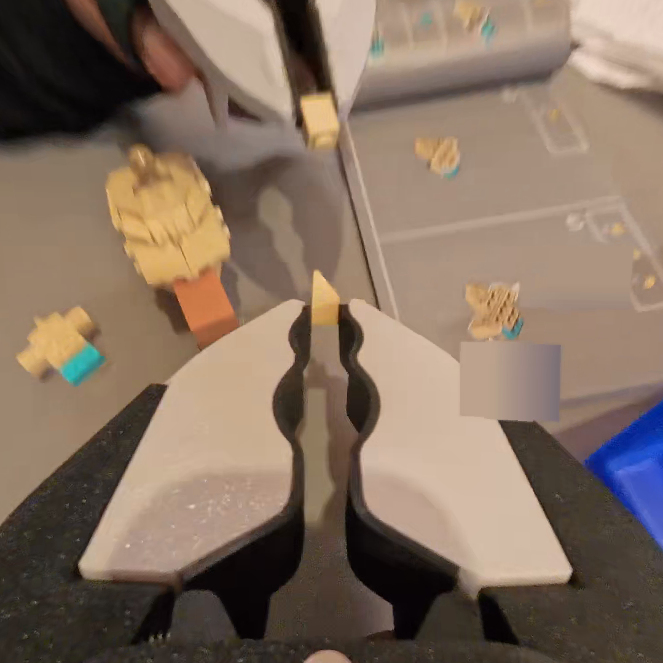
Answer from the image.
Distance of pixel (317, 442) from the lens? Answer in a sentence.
The camera sees pixel (317, 442) at a depth of 7.5 in.

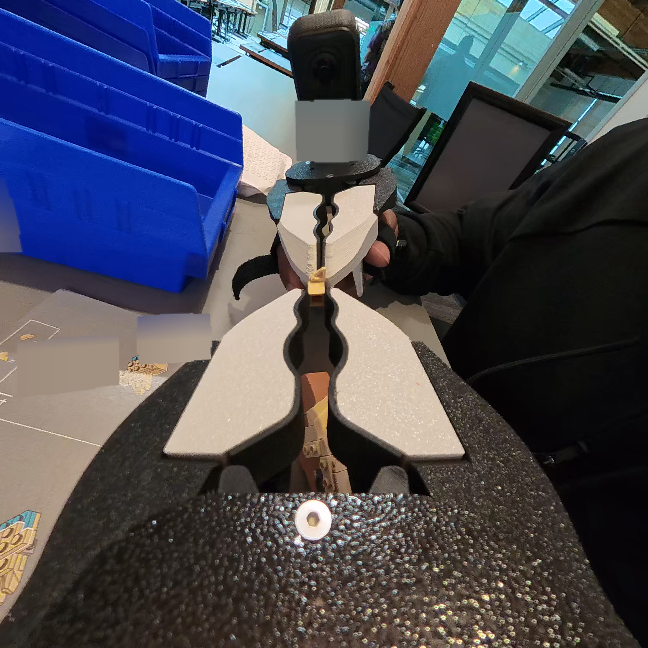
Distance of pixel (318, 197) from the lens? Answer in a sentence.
The camera sees pixel (318, 197) at a depth of 7.8 in.

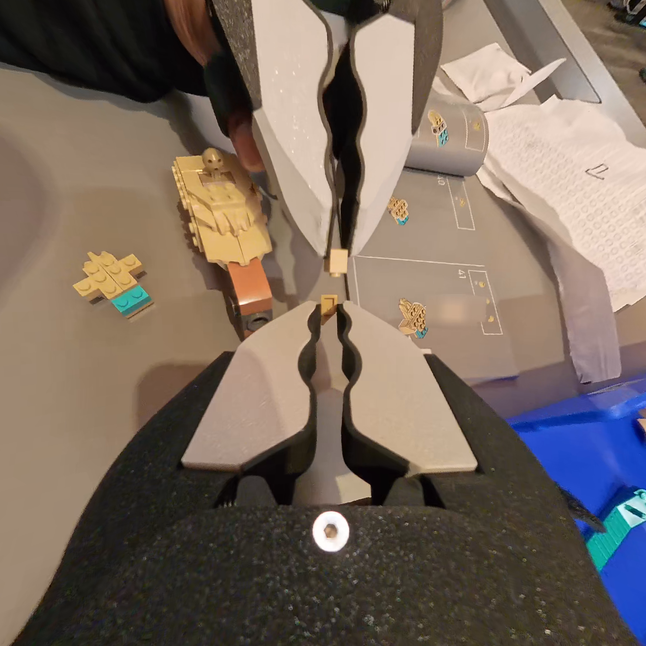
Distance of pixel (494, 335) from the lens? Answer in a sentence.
The camera sees pixel (494, 335) at a depth of 8.8 in.

